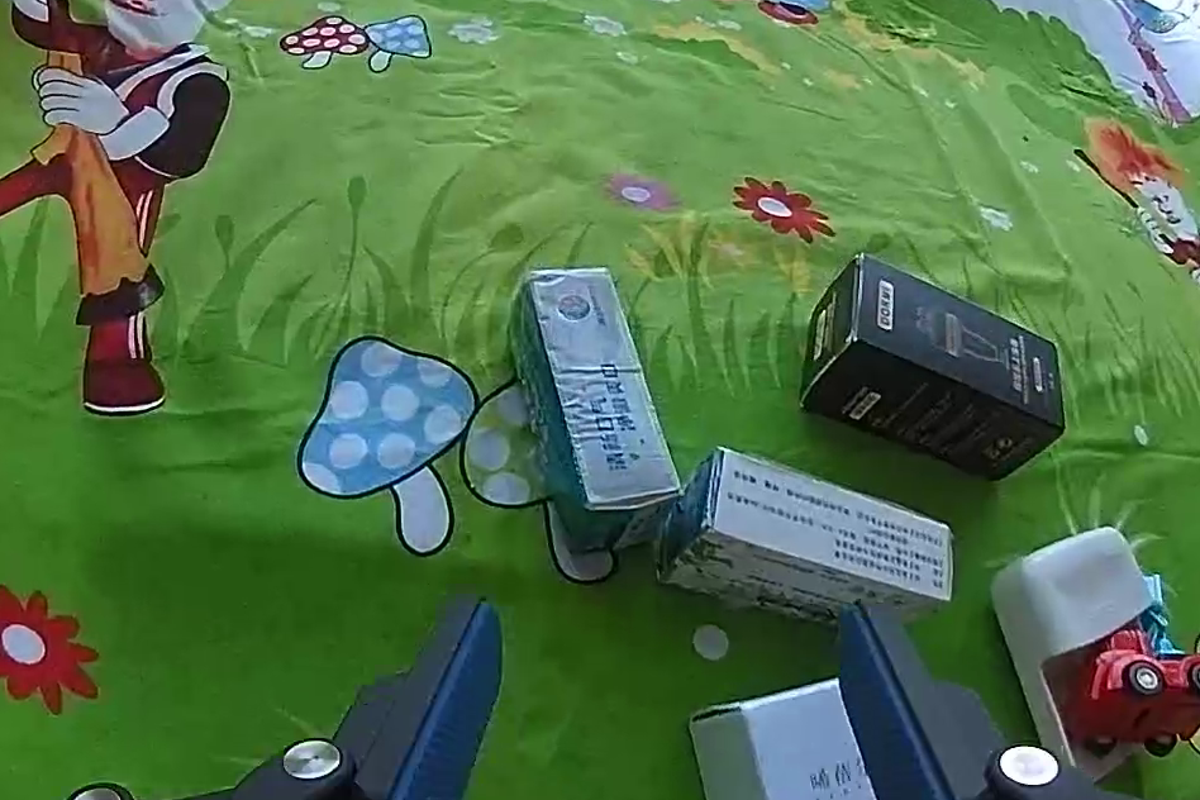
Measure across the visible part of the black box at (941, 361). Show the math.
True size ≈ 5.1 cm
Edge pixels: (910, 445), (965, 301)
Apparent size = √((965 − 910)² + (445 − 301)²) = 154 px
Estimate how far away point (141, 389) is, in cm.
18.6
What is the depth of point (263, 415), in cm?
19.4
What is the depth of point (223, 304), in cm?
20.7
